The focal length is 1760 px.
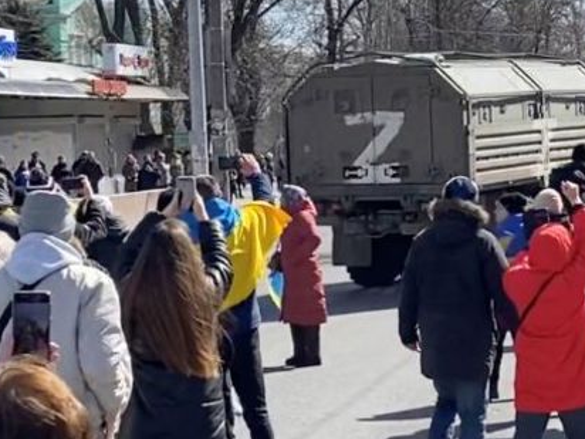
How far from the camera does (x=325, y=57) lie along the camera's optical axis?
56.3 metres

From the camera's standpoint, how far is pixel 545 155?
27.5 m

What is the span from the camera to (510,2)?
252 ft

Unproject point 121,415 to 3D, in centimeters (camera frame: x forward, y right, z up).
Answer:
(695, -66, -76)

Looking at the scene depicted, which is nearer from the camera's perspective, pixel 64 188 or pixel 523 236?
pixel 523 236

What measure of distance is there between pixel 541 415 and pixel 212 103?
1967cm

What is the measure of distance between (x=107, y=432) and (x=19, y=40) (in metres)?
50.7

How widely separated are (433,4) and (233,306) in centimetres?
4872

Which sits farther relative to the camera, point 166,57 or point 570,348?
point 166,57

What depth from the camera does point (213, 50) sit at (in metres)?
28.8

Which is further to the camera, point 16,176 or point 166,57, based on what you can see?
point 166,57

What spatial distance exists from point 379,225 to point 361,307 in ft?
6.74

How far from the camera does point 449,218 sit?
9.48 metres

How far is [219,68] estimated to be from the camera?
28396 mm

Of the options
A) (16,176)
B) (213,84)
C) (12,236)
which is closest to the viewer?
(12,236)

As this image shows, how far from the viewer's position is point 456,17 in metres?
68.8

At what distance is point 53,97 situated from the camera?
1711 inches

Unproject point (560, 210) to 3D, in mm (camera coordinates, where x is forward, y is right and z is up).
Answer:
(9641, 1474, 47)

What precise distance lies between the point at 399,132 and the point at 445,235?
14188 millimetres

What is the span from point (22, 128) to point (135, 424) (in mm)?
37285

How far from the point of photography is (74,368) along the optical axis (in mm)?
6513

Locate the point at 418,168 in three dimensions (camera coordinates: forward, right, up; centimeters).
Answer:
(2345, 167, 68)

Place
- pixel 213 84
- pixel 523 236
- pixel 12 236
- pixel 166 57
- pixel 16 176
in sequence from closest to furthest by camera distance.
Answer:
1. pixel 12 236
2. pixel 523 236
3. pixel 213 84
4. pixel 16 176
5. pixel 166 57
